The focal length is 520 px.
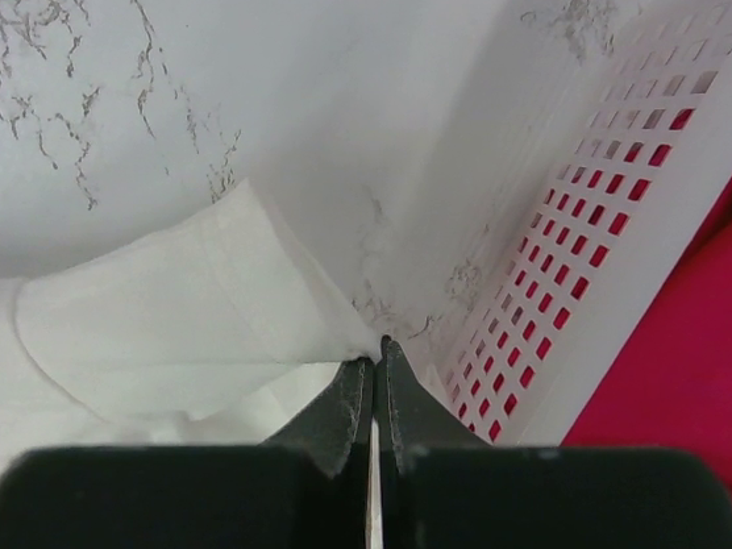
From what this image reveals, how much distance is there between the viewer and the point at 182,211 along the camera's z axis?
188 mm

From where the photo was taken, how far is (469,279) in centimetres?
22.8

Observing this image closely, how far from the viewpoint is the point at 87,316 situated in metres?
0.189

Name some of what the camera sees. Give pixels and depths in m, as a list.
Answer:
- white t-shirt [162,316]: 0.189 m

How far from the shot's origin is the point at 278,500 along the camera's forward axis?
32 mm

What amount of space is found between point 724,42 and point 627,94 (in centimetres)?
4.2

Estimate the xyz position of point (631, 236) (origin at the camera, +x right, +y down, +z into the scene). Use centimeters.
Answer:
(6.2, -0.9, 11.8)

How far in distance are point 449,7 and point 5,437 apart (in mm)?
240

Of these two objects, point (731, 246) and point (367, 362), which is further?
point (731, 246)

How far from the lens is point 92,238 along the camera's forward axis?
7.27 inches

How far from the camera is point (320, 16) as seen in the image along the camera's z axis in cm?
17.4

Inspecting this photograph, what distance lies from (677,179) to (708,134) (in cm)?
1.1

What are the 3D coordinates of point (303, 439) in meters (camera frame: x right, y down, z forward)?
(-0.010, 0.025, 0.079)

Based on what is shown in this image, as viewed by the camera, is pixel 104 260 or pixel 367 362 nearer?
pixel 367 362

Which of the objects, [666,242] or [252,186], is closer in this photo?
[666,242]

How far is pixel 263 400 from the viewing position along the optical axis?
20.8 cm

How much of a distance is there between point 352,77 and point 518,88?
0.066m

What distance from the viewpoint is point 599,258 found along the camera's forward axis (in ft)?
0.467
